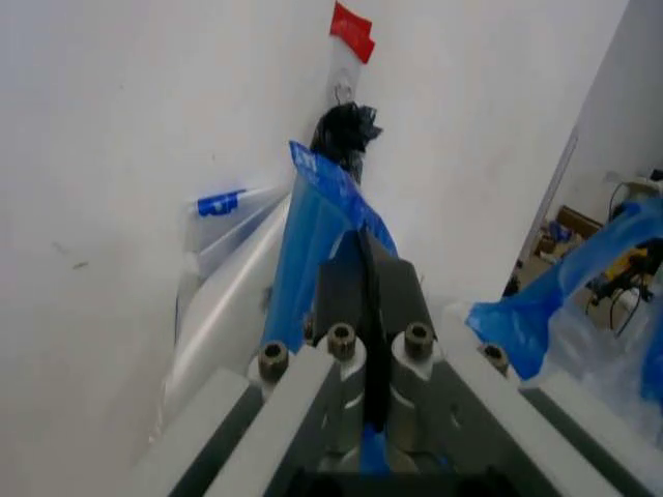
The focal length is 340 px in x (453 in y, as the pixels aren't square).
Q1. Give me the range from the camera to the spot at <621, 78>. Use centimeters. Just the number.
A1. 300.0

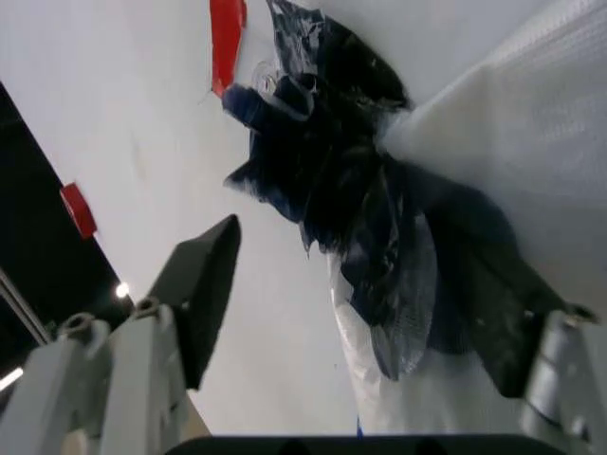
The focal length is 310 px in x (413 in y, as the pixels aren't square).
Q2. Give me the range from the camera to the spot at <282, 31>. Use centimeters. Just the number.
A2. 13.7

